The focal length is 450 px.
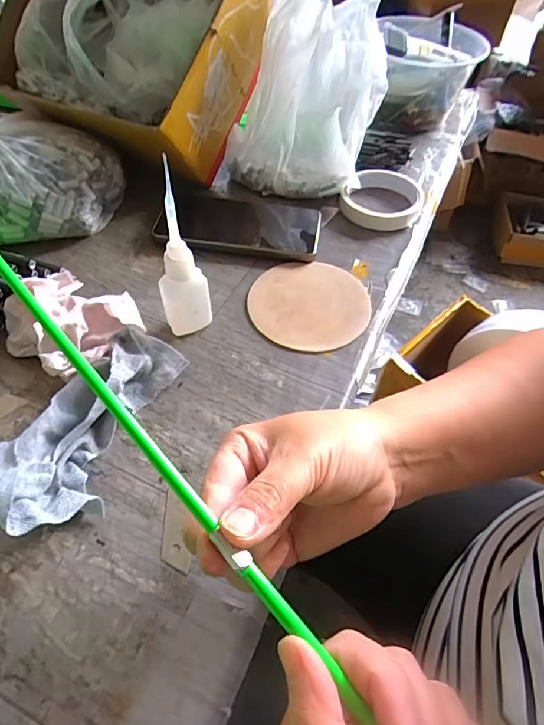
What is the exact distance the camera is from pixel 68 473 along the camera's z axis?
29.7 cm

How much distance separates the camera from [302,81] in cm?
44.1

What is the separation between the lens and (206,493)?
198 millimetres

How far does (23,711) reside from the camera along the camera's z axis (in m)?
0.232

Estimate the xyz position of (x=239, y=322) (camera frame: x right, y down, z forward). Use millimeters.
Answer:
(-28, -34, 386)

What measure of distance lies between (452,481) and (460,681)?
4.85 inches

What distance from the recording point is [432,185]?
1.648 ft

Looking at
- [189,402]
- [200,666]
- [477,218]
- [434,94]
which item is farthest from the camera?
[477,218]

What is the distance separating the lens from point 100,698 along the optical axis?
23.5 centimetres

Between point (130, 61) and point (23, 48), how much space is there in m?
0.102

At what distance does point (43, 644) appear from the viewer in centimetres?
24.8

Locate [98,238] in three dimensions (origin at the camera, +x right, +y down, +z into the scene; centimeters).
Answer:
(-17.1, -12.3, 44.5)

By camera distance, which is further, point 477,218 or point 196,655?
point 477,218

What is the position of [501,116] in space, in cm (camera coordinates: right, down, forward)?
(67.1, -71.8, 128.7)

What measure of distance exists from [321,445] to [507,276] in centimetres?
143.7

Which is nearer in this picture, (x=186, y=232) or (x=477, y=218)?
(x=186, y=232)

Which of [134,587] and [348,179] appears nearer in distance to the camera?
[134,587]

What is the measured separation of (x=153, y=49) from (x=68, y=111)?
10.1 centimetres

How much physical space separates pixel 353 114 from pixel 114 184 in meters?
0.263

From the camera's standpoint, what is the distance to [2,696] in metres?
0.235

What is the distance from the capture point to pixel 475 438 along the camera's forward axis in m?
0.260

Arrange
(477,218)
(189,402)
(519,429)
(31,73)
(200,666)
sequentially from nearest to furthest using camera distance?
(200,666), (519,429), (189,402), (31,73), (477,218)

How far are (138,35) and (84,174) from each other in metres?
0.146
